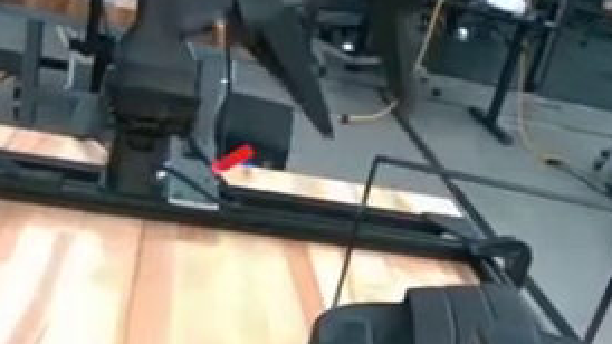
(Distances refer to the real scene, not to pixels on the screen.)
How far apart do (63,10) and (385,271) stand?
1138mm

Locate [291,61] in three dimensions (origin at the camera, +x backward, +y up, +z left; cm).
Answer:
(-40.4, 5.9, 0.7)

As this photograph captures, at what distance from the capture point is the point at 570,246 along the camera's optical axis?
10.576 feet

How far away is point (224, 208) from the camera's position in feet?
2.47

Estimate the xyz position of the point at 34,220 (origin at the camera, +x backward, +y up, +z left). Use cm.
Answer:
(-68.1, -4.5, 24.4)

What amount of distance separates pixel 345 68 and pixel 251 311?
480.7cm

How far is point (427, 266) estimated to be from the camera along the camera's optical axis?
0.77 metres

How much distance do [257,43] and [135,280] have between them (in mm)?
290

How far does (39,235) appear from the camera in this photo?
657 mm

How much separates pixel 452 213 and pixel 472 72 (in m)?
4.47

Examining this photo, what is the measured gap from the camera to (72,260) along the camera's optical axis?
62.9 cm

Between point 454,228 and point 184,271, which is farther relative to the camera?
point 454,228

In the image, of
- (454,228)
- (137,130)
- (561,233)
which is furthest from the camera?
(561,233)

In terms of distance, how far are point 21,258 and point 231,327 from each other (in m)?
0.18

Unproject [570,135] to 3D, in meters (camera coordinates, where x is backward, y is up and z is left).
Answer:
(-5.167, 0.267, -1.922)

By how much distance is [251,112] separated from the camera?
2345 mm

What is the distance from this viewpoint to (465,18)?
4.83 meters

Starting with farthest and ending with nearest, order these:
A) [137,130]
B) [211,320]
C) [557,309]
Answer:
[557,309] > [137,130] > [211,320]

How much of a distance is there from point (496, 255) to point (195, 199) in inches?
12.95

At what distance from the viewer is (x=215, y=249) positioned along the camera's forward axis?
705mm

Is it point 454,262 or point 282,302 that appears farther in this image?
point 454,262

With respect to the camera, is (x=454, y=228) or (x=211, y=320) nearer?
(x=211, y=320)

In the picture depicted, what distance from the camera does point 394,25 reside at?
1.368ft
